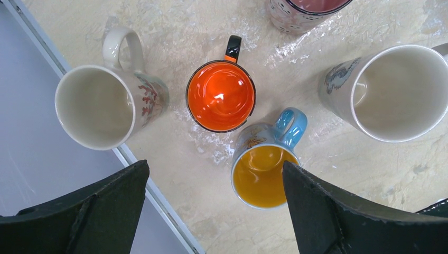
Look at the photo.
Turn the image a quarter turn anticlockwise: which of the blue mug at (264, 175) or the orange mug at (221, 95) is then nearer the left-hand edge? the orange mug
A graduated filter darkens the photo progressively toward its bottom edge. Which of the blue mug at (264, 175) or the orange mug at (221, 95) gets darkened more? the blue mug
